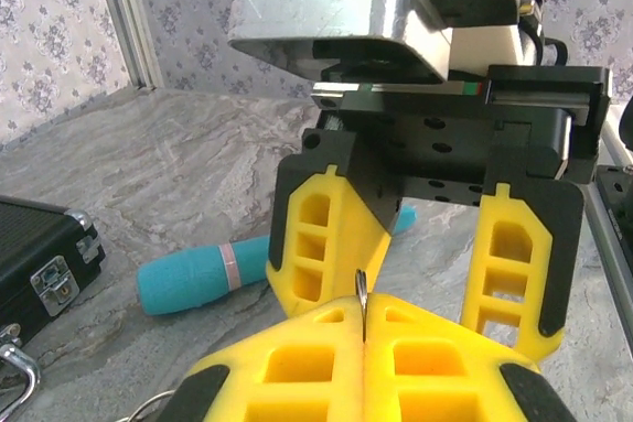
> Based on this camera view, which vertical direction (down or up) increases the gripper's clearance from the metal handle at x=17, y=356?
up
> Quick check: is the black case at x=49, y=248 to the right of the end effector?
no
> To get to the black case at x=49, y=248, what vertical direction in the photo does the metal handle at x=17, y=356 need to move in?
up
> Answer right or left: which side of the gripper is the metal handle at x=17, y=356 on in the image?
left
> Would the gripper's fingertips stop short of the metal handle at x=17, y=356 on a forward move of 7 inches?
no
